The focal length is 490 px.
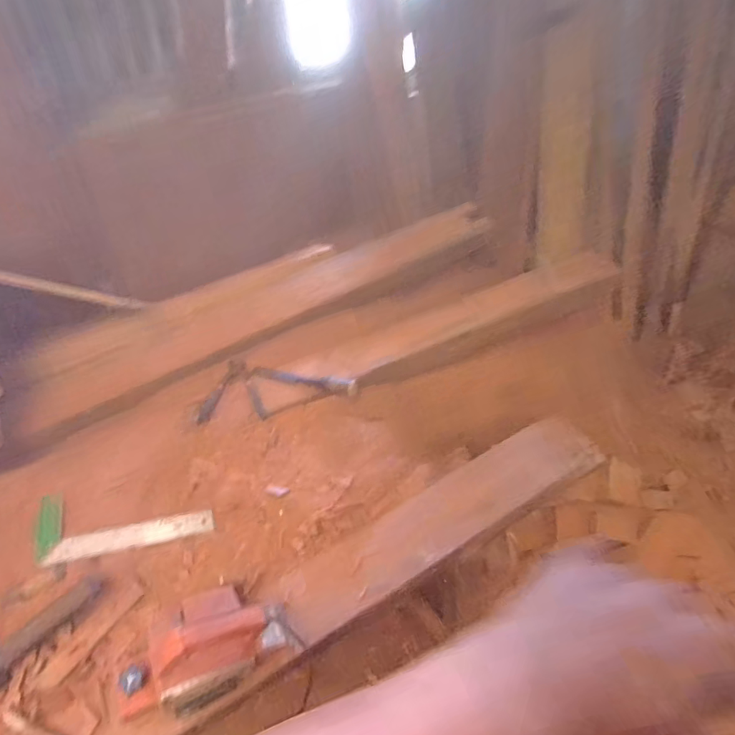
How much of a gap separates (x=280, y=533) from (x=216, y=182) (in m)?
1.273

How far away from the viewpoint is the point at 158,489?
3.019 feet

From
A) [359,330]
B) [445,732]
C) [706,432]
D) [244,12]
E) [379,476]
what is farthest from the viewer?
[706,432]

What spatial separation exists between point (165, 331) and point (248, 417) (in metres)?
0.394

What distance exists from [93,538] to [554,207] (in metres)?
1.784

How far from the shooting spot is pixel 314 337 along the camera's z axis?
1280 millimetres

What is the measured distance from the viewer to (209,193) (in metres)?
1.687

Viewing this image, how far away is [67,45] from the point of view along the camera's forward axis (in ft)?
4.338

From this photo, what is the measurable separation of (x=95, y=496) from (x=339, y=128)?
53.07 inches

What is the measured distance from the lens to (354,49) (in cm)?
157.4

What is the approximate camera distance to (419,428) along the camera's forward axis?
3.958 ft

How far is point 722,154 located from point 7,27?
2716 mm

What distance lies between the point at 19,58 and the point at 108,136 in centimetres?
26.6

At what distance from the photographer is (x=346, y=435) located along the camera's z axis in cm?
102.0

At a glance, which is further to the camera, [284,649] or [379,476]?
[379,476]

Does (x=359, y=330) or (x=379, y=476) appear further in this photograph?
(x=359, y=330)

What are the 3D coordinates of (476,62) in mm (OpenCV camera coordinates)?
(308, -893, 1536)

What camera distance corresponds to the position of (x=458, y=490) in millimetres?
1033

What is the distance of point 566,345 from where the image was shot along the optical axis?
1.551 m

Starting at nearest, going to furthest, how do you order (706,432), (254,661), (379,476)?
(254,661) < (379,476) < (706,432)

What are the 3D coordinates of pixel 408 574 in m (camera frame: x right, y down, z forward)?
(0.071, 0.389, 0.910)

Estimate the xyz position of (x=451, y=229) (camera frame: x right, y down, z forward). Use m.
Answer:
(0.227, -0.386, 1.448)

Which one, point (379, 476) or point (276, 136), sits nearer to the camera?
point (379, 476)
